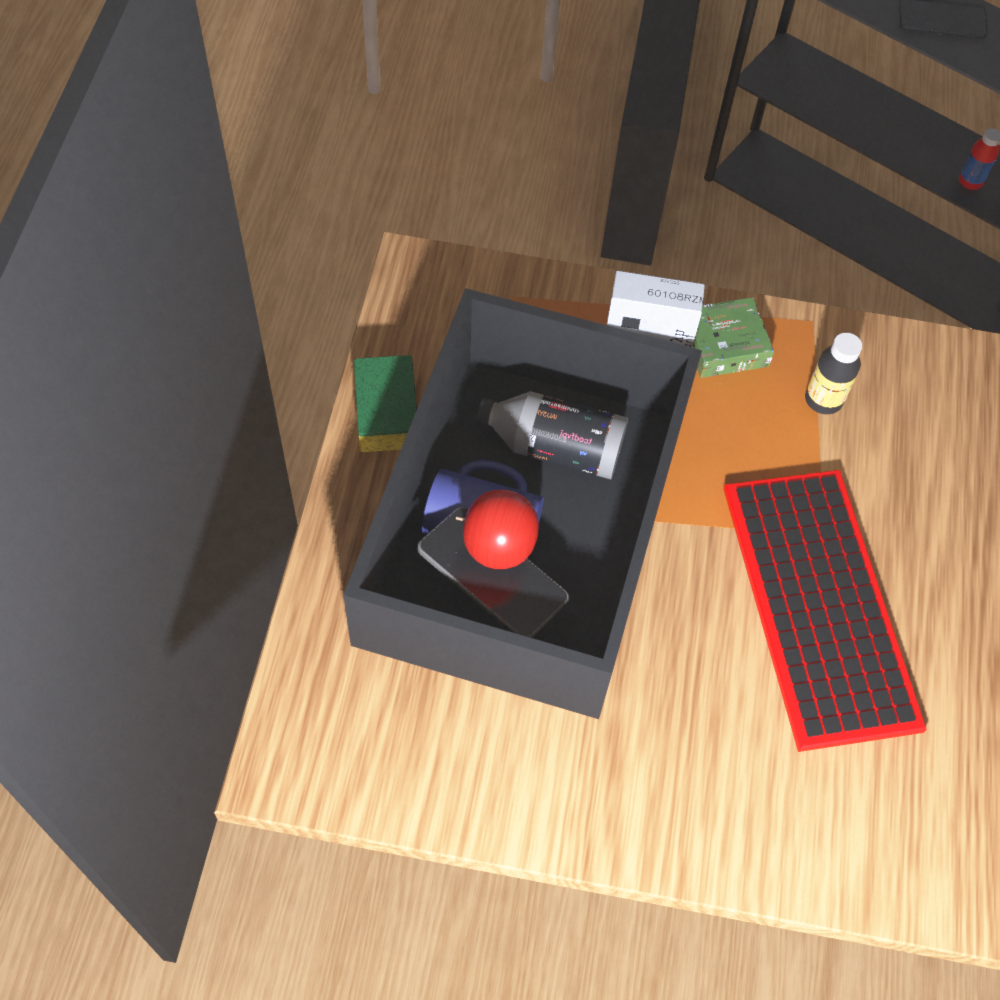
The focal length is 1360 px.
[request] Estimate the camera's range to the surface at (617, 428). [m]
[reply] Around 1.43 meters
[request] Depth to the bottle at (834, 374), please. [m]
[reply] Around 1.47 meters
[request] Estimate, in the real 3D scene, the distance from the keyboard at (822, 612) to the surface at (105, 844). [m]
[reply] Around 0.87 meters
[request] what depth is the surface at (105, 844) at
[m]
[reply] Around 1.59 meters
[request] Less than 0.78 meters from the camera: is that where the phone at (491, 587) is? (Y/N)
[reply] N
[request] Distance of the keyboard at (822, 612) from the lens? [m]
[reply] Around 1.39 meters
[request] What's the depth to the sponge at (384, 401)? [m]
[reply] Around 1.47 meters
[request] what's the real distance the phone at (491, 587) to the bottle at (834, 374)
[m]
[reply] Around 0.45 meters
